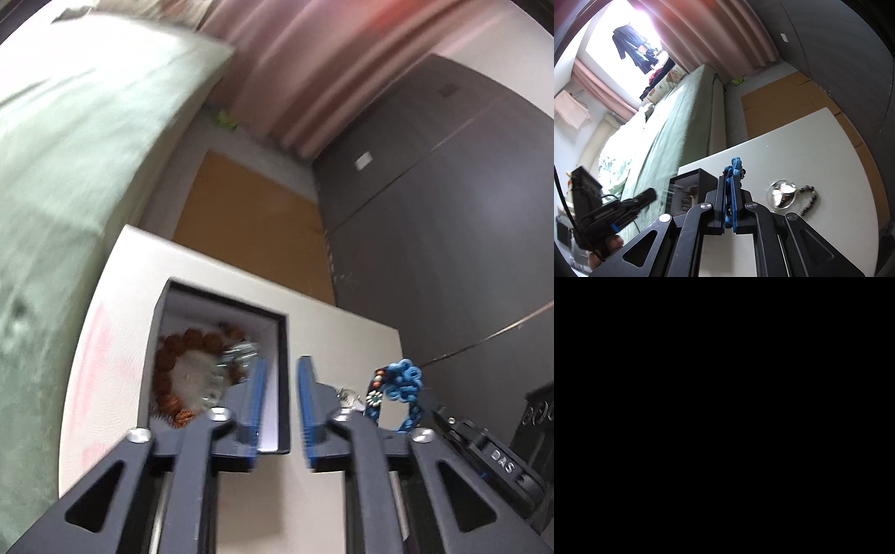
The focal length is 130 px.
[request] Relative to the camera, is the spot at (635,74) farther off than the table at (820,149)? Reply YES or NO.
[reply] YES
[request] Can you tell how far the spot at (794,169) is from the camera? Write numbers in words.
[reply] twenty centimetres
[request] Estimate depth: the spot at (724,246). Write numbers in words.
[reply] nineteen centimetres
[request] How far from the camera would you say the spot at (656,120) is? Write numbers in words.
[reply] ninety-nine centimetres
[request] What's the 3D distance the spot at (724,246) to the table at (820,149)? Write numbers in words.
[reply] twenty-four centimetres
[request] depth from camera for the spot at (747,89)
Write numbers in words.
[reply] one hundred twenty-seven centimetres
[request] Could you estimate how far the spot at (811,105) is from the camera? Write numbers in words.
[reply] seventy-three centimetres
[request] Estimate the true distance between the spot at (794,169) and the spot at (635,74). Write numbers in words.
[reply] two hundred forty-seven centimetres
